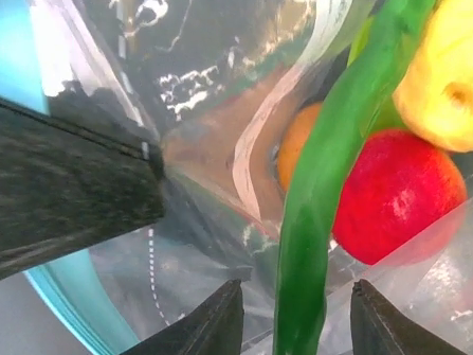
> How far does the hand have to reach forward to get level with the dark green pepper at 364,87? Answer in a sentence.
The axial distance from the jaws to the dark green pepper at 364,87 is 5.2 centimeters.
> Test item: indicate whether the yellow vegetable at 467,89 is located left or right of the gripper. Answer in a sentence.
Horizontally, the yellow vegetable at 467,89 is offset from the gripper to the right.
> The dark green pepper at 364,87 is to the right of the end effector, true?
Yes.
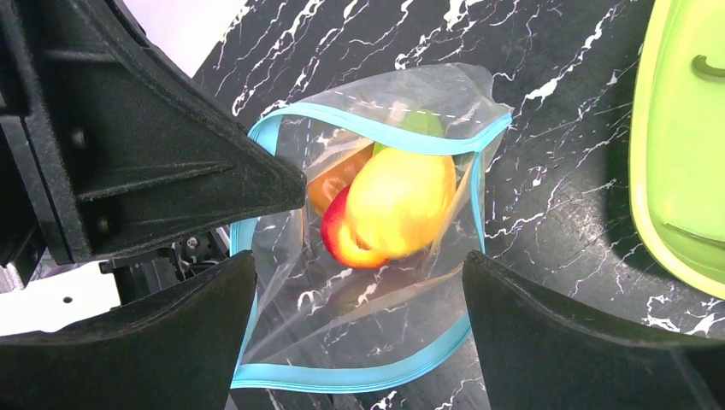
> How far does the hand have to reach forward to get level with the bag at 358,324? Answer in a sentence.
The axial distance from the jaws to the bag at 358,324 is 7.9 centimeters.
